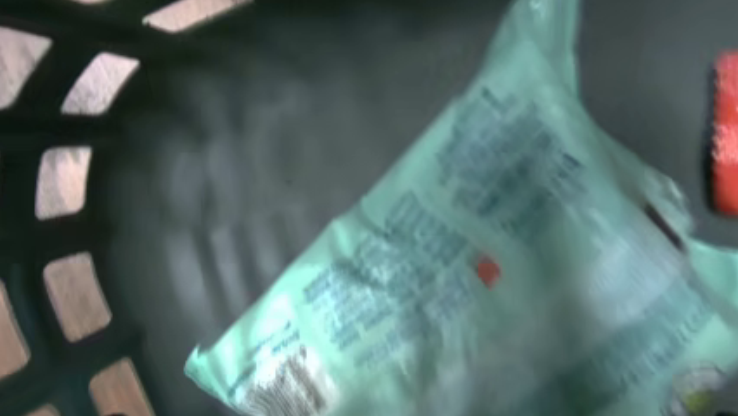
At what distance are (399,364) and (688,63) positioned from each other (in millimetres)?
92

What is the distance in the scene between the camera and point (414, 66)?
0.442 feet

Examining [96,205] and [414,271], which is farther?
[96,205]

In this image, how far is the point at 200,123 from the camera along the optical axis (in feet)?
0.493

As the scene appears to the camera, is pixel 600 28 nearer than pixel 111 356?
Yes

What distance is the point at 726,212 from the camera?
0.379 ft

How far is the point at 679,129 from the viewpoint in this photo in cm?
12.1

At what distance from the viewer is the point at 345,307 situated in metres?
0.127

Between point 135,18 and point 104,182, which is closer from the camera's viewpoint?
point 135,18

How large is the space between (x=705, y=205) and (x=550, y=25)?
0.178 feet

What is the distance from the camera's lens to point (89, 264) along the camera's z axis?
145mm

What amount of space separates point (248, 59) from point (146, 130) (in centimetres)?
3.2

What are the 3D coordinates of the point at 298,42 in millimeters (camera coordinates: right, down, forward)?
(-16, -39, 139)

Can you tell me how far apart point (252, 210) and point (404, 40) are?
0.196ft

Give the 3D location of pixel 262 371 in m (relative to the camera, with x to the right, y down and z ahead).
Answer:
(-0.025, 0.039, 0.133)

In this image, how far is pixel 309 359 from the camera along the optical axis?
129 millimetres

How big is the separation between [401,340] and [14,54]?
92 millimetres

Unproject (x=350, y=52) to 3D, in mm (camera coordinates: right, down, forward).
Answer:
(-4, -37, 138)

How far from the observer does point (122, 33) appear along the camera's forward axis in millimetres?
120

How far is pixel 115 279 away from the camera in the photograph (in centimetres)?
15.1

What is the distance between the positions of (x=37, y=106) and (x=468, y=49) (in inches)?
3.61
